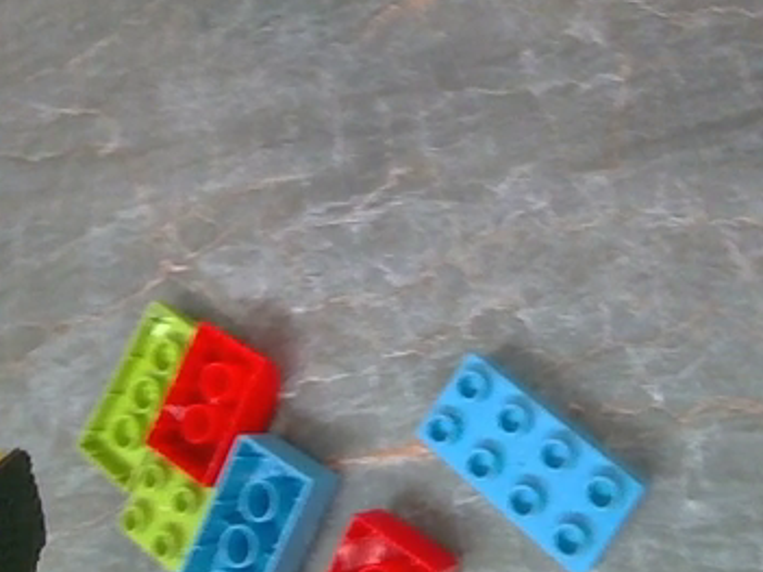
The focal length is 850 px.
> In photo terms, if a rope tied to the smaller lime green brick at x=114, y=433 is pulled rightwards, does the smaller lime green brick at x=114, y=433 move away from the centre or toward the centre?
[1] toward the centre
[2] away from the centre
[1] toward the centre
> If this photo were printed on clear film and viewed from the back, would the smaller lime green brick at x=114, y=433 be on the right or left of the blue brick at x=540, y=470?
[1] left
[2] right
[2] right
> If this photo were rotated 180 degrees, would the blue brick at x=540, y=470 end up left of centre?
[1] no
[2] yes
[2] yes
